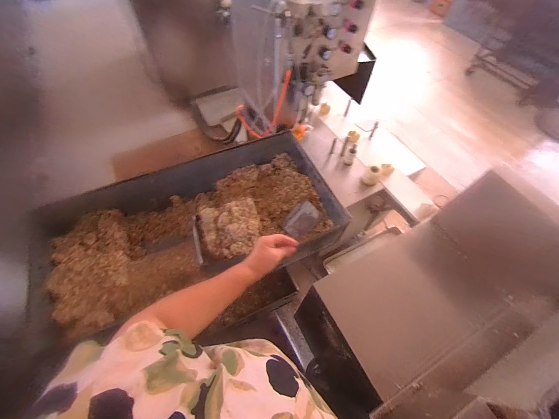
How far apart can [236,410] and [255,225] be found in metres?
0.57

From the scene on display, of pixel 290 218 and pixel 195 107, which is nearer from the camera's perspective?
pixel 290 218

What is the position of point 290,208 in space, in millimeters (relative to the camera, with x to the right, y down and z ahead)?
(40, -6, 917)

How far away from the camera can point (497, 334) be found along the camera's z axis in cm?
55.0

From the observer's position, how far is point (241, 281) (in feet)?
1.66

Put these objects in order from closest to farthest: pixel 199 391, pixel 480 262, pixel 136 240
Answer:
pixel 199 391, pixel 480 262, pixel 136 240

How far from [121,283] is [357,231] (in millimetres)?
1338

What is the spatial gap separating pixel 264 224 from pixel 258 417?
0.61m

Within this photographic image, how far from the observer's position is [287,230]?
2.949 ft

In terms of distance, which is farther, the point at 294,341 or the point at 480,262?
the point at 294,341

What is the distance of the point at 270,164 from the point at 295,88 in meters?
0.35

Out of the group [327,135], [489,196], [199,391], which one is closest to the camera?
[199,391]

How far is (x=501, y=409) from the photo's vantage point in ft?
1.15

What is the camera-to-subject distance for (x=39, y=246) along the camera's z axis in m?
0.74

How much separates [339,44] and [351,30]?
63mm

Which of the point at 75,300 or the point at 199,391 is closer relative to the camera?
the point at 199,391

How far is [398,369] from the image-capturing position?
793mm

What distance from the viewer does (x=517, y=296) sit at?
1.959ft

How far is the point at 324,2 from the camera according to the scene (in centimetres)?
86.1

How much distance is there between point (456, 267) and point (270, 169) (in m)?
0.71

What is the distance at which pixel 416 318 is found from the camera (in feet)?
2.63

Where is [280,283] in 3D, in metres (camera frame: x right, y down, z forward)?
(0.006, 0.288, 0.964)

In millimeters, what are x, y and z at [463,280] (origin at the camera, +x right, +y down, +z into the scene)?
(525, 203, 703)
